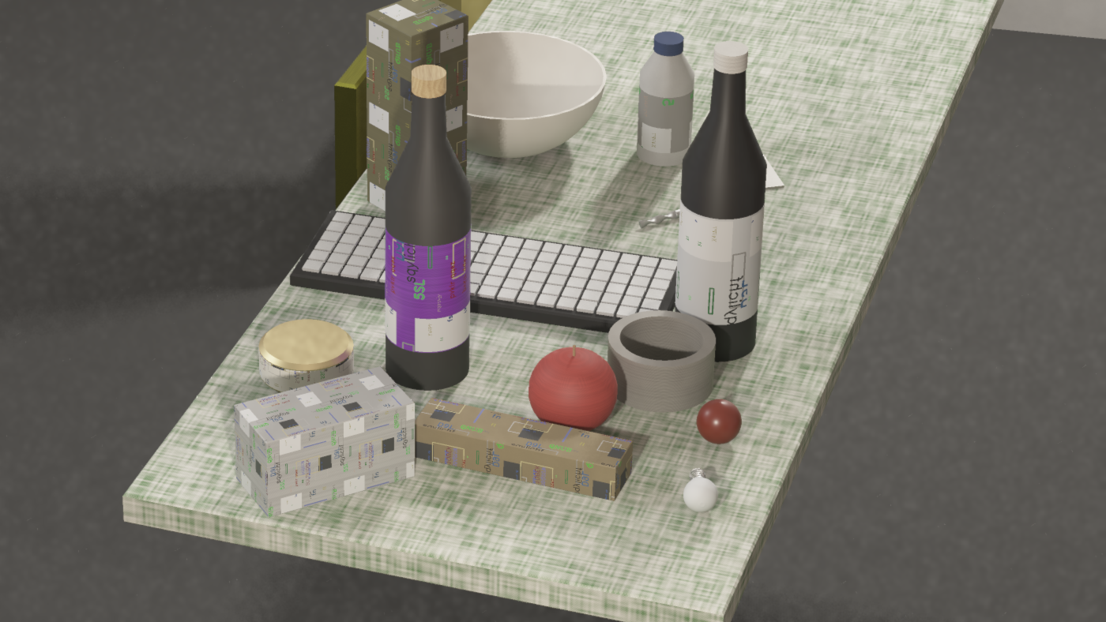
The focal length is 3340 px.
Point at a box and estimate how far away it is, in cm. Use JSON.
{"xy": [324, 441], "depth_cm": 281.4}
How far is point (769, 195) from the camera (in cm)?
332.6
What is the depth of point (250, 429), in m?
2.812
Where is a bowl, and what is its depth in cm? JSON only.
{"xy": [528, 91], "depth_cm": 346.3}
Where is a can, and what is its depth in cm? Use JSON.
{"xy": [304, 354], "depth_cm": 298.3}
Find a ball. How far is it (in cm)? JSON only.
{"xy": [719, 421], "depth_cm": 291.3}
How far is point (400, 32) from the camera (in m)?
3.158
